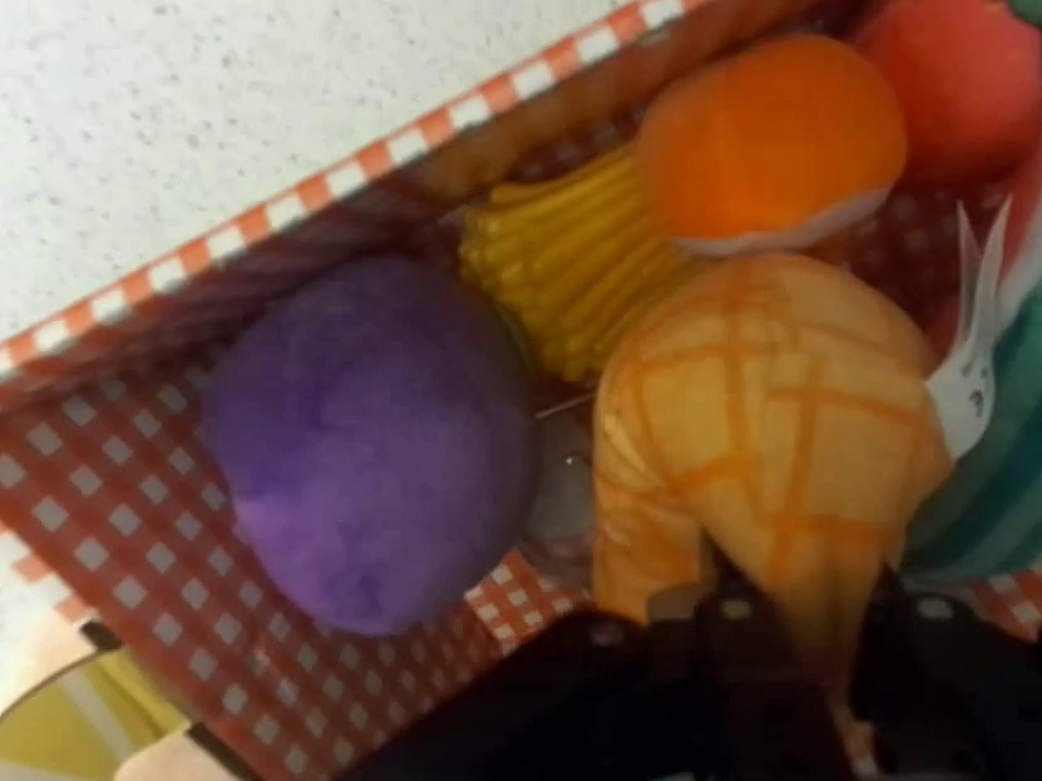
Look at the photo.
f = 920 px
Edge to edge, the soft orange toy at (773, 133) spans 0.048 meters.
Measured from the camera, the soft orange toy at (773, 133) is 0.161 meters away.
